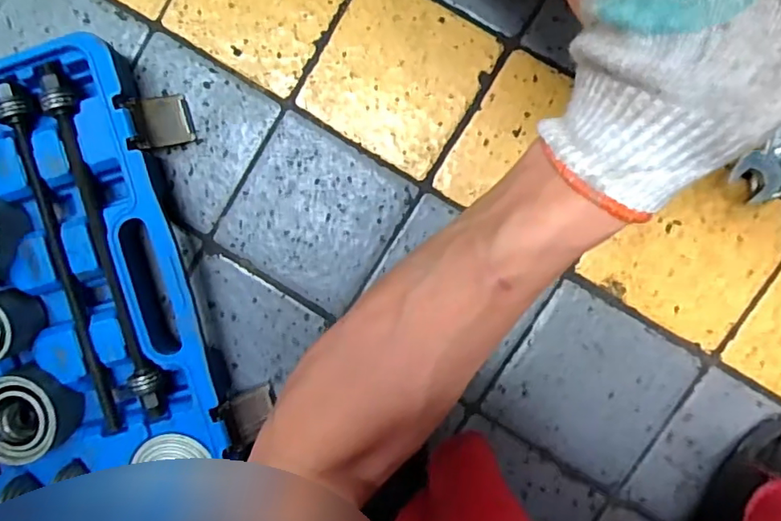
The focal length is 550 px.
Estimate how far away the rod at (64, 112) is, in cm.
52.9
